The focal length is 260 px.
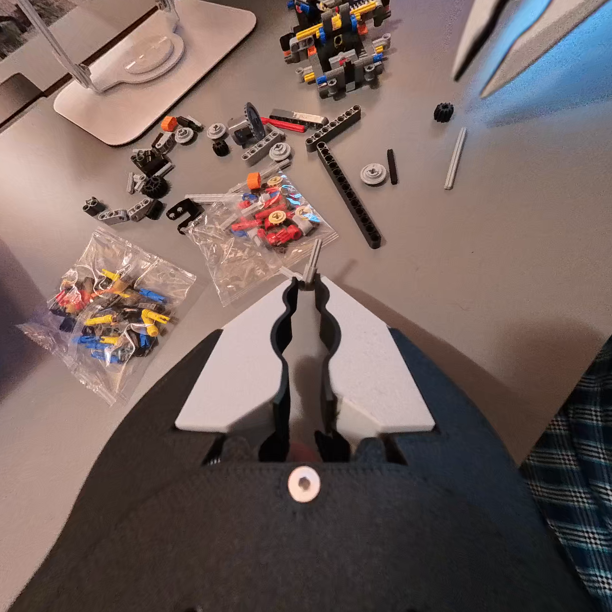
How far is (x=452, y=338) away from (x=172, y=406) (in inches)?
5.66

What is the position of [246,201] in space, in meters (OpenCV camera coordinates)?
(-0.045, -0.080, 0.196)

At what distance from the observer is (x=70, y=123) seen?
293 millimetres

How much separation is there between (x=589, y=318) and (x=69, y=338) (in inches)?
12.79

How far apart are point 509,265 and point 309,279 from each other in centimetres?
12.2

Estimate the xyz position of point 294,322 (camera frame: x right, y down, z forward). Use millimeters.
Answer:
(-8, 10, 167)

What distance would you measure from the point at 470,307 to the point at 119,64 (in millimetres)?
451

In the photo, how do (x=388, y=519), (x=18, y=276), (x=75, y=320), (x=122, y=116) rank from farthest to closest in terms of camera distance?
(x=122, y=116)
(x=18, y=276)
(x=75, y=320)
(x=388, y=519)

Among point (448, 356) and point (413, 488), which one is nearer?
point (413, 488)

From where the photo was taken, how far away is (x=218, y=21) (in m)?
0.30

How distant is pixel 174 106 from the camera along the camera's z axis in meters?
0.27

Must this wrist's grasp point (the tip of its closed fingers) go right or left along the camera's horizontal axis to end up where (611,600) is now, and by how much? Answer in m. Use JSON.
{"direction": "right", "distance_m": 0.168}

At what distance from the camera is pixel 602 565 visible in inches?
5.73

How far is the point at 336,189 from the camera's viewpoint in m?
0.20

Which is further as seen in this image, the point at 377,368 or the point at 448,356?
the point at 448,356

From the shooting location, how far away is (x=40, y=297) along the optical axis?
0.21 m

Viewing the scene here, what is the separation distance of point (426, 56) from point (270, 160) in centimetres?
16.7

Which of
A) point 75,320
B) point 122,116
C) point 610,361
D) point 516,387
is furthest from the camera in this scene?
point 122,116

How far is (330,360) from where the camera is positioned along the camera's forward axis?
0.08 meters

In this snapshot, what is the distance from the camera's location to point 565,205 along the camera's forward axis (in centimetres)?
16.1

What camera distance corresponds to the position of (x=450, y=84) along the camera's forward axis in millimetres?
211

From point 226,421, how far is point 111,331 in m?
0.16

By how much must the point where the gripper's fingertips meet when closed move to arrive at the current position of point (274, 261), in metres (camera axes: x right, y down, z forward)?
(-0.022, -0.016, 0.030)

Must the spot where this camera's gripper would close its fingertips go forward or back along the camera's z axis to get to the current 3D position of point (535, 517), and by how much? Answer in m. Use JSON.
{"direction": "back", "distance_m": 0.103}

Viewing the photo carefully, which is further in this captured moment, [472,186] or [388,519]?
[472,186]

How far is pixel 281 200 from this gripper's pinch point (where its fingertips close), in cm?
7.6

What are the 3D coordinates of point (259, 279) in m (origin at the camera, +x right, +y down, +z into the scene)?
(-0.032, -0.018, 0.177)
